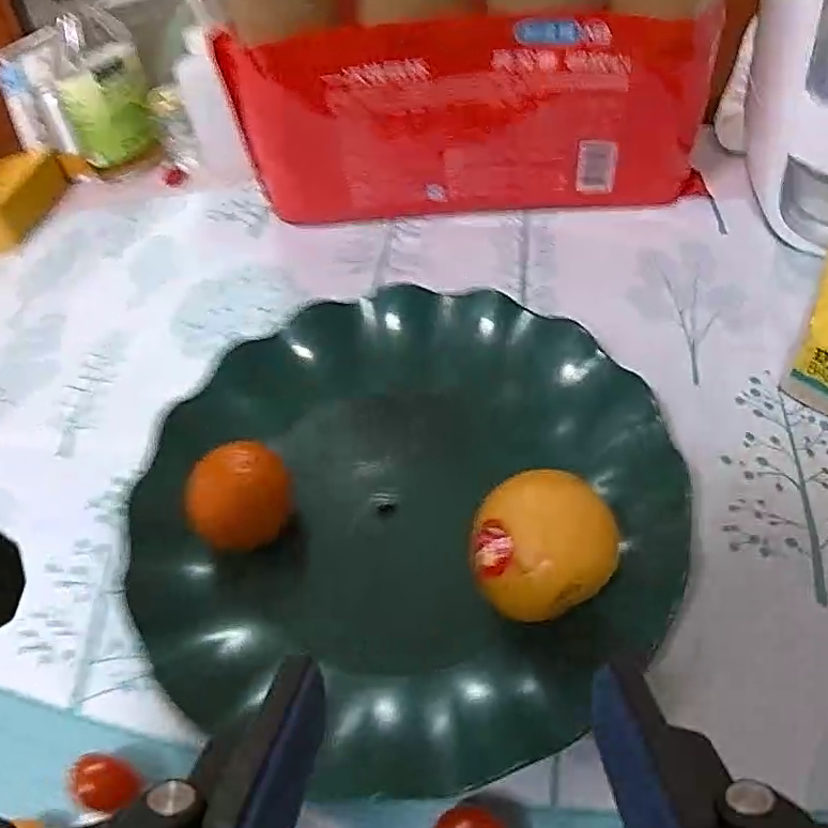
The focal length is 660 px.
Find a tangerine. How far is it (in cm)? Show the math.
Position in the image: (236, 493)
Edge pixels: (229, 443), (244, 552)
Size in pixels = √((244 − 229)² + (552 − 443)²) = 110 px
True size ≈ 4.5 cm
Distance from the camera = focal length × true size ÷ size in pixels = 660 × 4.5 ÷ 110 = 27.0 cm
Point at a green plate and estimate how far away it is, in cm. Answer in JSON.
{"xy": [412, 653], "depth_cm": 24.8}
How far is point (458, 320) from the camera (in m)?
0.32
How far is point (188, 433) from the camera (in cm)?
29.0
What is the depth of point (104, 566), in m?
0.28
